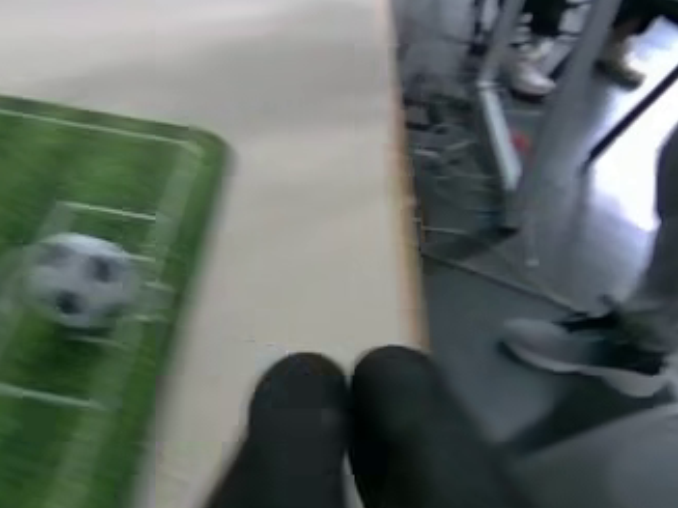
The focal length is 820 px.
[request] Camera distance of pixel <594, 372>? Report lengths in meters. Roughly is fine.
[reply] About 1.26 meters.
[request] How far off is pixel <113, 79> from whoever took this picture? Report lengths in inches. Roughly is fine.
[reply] About 12 inches.
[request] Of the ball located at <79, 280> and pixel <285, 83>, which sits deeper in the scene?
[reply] Pixel <285, 83>.
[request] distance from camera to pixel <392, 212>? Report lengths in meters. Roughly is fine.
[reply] About 0.26 meters.
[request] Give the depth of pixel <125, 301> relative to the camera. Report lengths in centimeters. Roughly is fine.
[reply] About 20 centimeters.
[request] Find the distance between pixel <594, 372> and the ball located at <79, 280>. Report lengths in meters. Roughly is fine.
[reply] About 1.17 meters.
